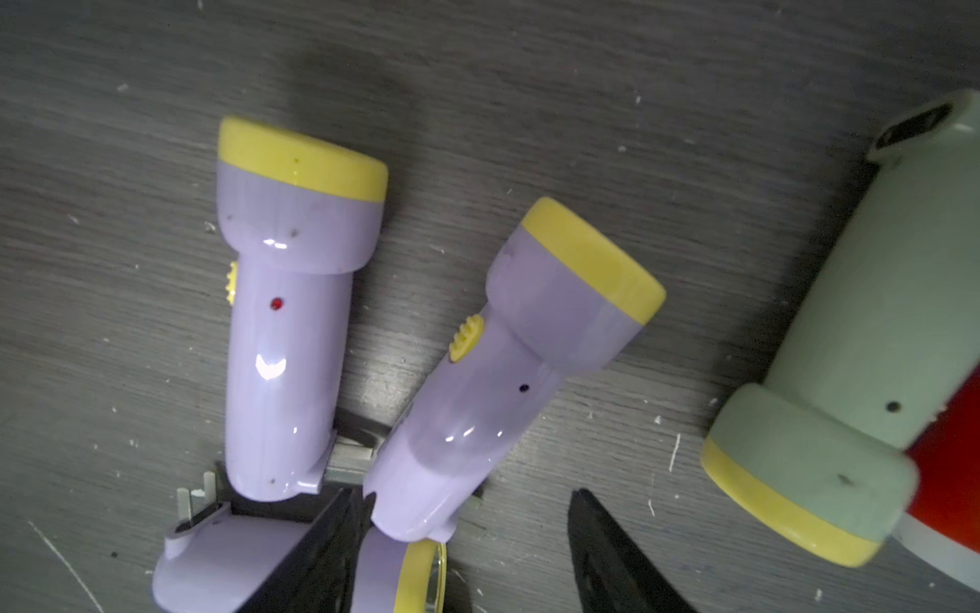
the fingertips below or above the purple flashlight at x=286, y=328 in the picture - below
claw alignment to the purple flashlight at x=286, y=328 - left 0.056m and up 0.037m
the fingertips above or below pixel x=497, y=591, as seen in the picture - above
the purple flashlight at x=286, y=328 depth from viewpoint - 0.102m
